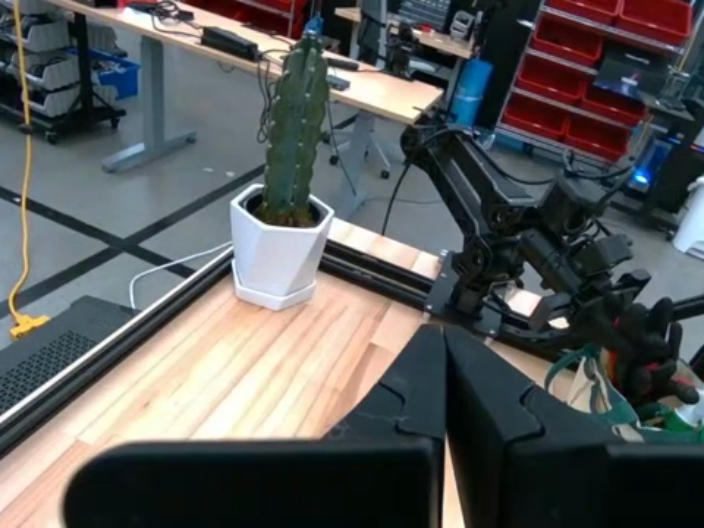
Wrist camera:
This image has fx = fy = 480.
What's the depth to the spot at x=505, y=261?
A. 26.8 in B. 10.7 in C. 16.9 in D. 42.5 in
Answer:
A. 26.8 in
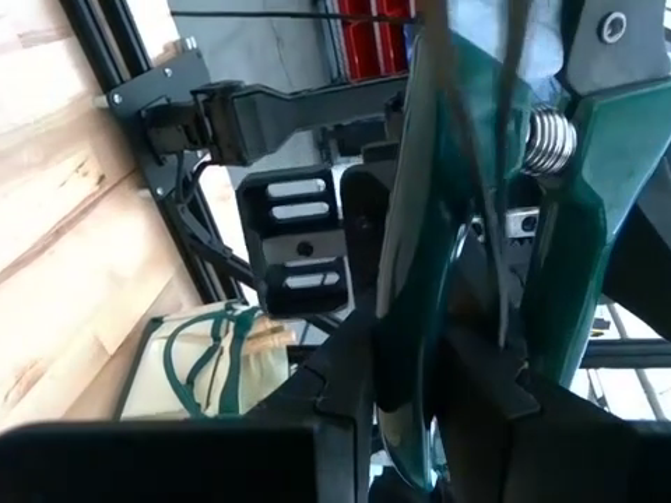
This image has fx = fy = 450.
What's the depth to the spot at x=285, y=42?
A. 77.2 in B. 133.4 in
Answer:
B. 133.4 in
